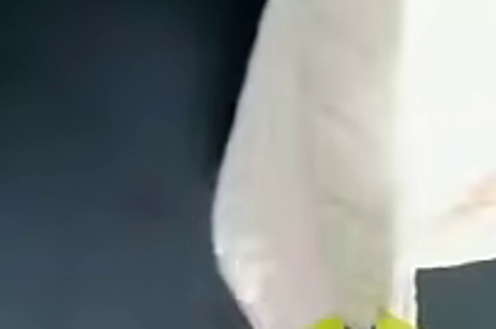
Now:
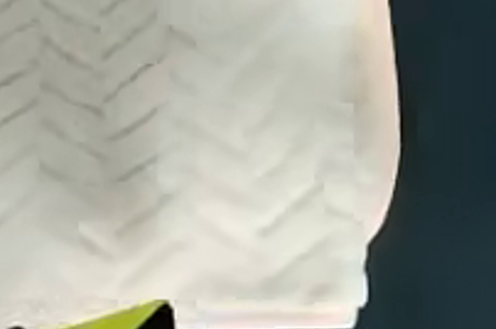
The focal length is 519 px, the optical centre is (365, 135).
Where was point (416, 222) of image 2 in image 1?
out of view
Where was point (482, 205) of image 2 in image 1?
out of view
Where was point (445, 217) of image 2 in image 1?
out of view
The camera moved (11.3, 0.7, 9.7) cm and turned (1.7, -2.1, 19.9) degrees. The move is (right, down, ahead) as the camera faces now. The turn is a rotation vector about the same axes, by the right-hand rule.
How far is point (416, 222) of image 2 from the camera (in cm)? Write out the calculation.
Match in image 1: out of view, so can't triangulate
Estimated depth ~ 21.1 cm
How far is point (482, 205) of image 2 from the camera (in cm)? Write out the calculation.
Match in image 1: out of view, so can't triangulate
Estimated depth ~ 21.5 cm
